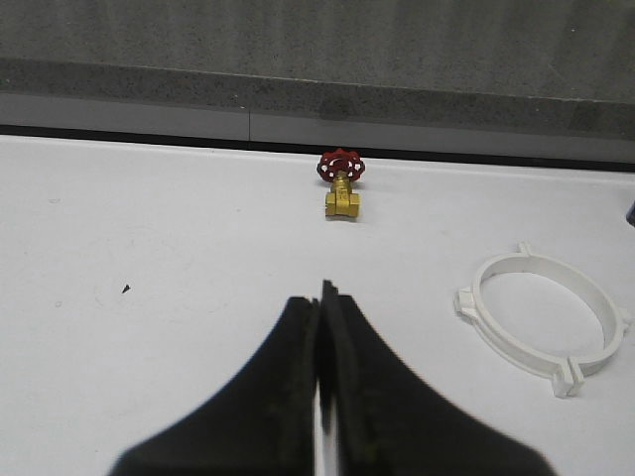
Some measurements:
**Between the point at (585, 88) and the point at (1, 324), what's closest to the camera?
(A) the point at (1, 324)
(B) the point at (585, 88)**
A

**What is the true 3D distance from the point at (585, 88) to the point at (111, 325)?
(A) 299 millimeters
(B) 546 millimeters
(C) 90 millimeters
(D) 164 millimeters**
B

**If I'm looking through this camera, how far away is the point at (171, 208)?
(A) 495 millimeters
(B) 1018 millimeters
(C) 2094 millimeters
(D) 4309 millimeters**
A

